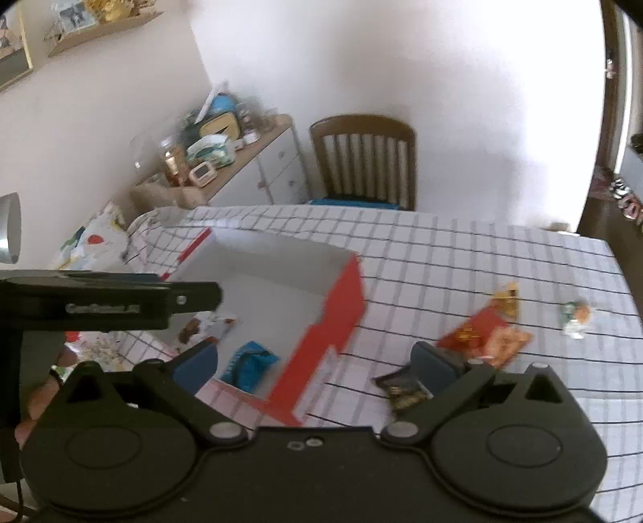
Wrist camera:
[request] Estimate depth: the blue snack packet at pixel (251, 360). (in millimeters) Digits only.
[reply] 358
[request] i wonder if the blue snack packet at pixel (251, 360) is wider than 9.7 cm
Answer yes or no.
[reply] No.
